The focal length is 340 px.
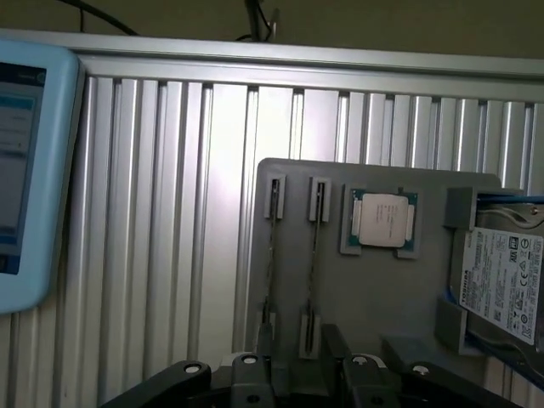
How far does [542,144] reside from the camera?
0.290 meters

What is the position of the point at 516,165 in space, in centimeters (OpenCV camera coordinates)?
(21.5, -3.7, 29.0)

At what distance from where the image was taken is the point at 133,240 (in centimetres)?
29.5

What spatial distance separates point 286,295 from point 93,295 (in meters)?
0.172

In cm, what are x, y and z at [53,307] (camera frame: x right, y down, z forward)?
(-19.4, 8.9, 29.6)

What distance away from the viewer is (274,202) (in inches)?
10.34

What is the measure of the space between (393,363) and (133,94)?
12.32 inches

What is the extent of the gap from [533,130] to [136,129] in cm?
34.8

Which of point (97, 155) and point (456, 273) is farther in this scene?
point (97, 155)

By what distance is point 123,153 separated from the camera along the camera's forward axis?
29.3cm

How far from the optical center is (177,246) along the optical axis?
0.296 m

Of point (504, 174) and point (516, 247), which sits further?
point (504, 174)

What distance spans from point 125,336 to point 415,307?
0.838ft

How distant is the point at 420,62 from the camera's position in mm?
286

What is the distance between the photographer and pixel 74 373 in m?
0.296

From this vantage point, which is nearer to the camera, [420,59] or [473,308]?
[473,308]

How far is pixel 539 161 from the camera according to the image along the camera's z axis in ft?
0.952
